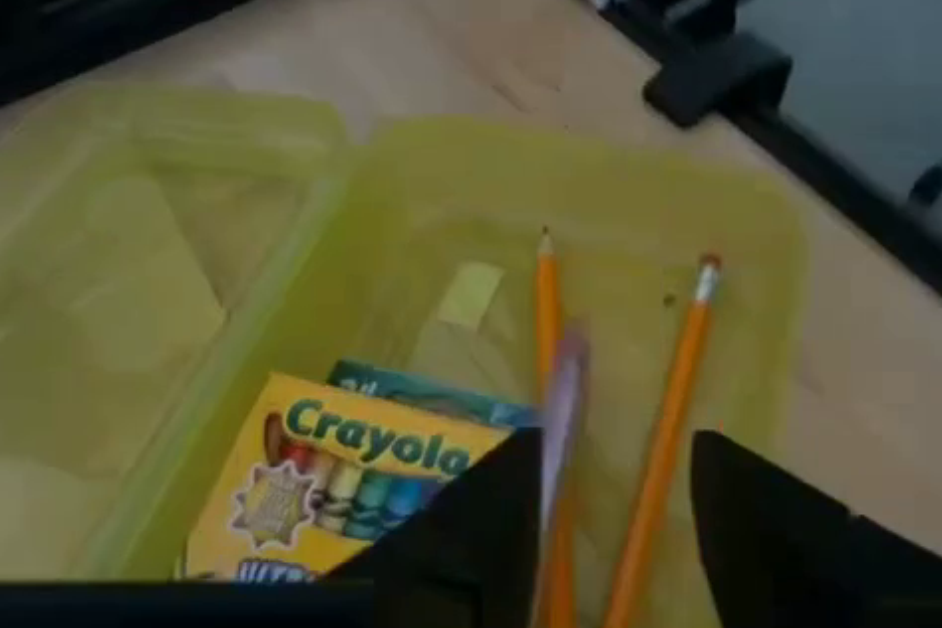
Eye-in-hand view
**Question:** Turned a quarter turn counterclockwise, would the open lid at [76, 289] sit above the pink pencil at [563, 420] in the picture?
**Answer:** no

**Question:** Suppose a detector swapped the horizontal pixel positions of the open lid at [76, 289] and the pink pencil at [563, 420], with x growing rightward. Would the x-value it gives the pink pencil at [563, 420] be too large or too small?
**Answer:** too small

